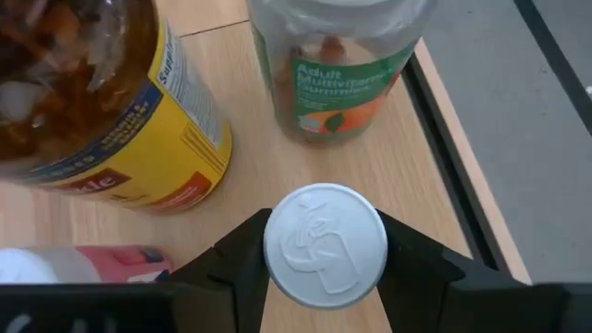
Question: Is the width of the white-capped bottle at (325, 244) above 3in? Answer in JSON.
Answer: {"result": false}

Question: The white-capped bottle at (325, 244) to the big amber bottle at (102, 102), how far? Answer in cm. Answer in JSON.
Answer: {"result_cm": 6.7}

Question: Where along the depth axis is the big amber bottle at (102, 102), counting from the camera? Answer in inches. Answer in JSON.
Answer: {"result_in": 2.8}

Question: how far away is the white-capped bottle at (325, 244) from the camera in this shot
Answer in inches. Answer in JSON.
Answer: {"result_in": 3.2}

